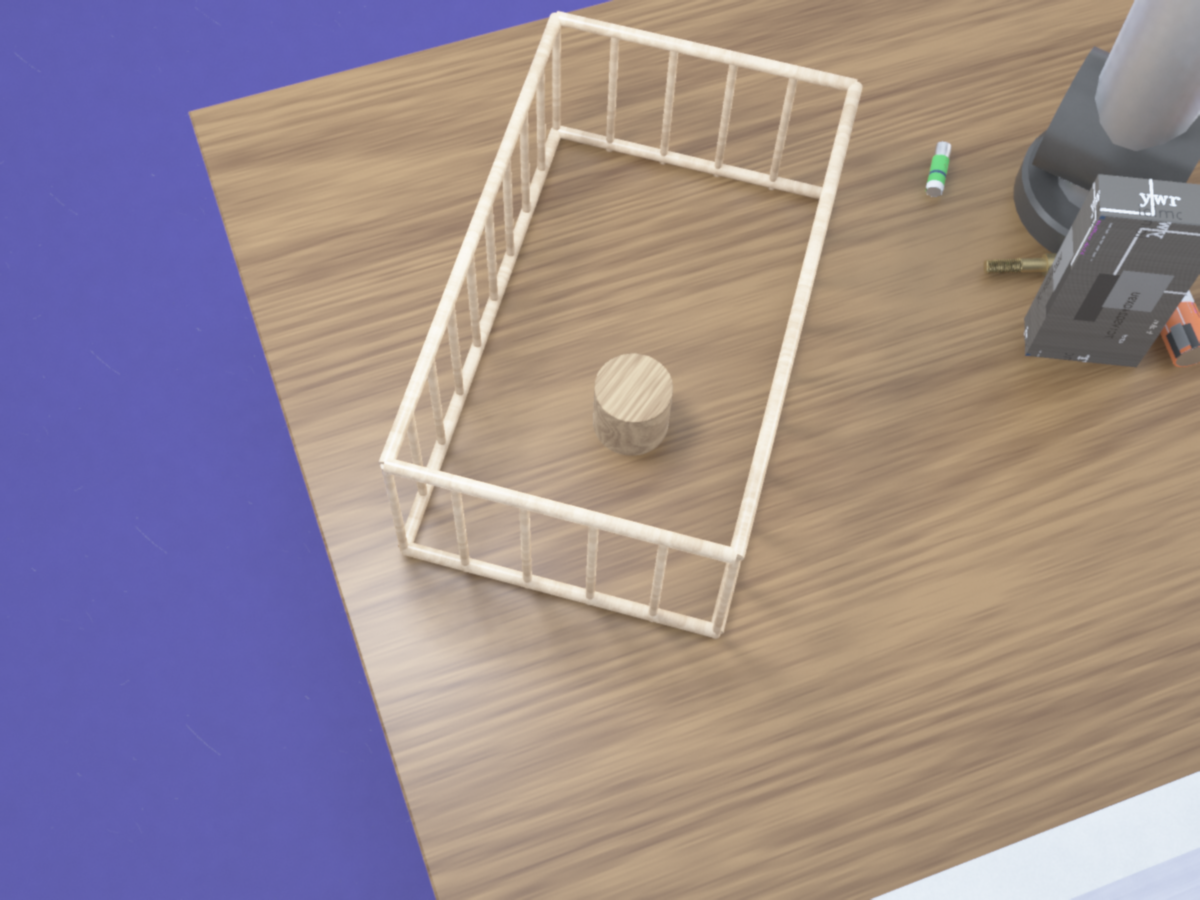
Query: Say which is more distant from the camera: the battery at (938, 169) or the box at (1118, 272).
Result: The battery
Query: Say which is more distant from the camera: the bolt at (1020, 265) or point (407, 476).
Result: The bolt at (1020, 265)
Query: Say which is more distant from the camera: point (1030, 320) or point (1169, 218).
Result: Point (1030, 320)
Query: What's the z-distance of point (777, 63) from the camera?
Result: 116.7 cm
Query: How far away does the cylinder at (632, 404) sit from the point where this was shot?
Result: 113.4 cm
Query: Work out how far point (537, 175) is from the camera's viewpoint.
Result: 128.3 cm
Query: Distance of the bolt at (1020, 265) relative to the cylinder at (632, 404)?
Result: 36.4 cm
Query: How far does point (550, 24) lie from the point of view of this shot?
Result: 117.9 cm
